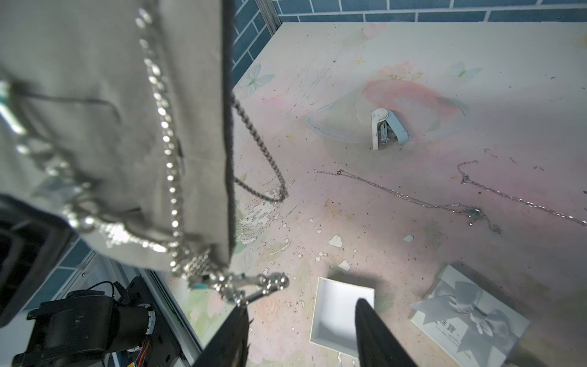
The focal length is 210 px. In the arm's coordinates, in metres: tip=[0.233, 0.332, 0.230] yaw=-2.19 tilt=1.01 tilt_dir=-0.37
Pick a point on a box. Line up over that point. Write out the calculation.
Box: pixel (343, 314)
Going straight down, the gripper lands at: (359, 310)
Error right in the picture ≈ -0.022 m
Error up in the picture ≈ -0.004 m
Picture right, in the arm's axes = (cos(yaw), sin(yaw)) = (cos(-2.19), sin(-2.19)) = (-0.580, -0.814)
Picture up, in the arm's axes = (-sin(yaw), cos(yaw)) = (0.814, -0.580)
Move = error right × picture right + error up × picture up = -0.022 × (-0.580, -0.814) + (-0.004) × (0.814, -0.580) = (0.010, 0.020) m
Target = tip + move = (0.233, 0.332) + (0.010, 0.020) = (0.243, 0.352) m
Length of the move = √(0.010² + 0.020²) = 0.022 m
Already lined up (within 0.02 m)? 0.022 ≥ 0.02, so no
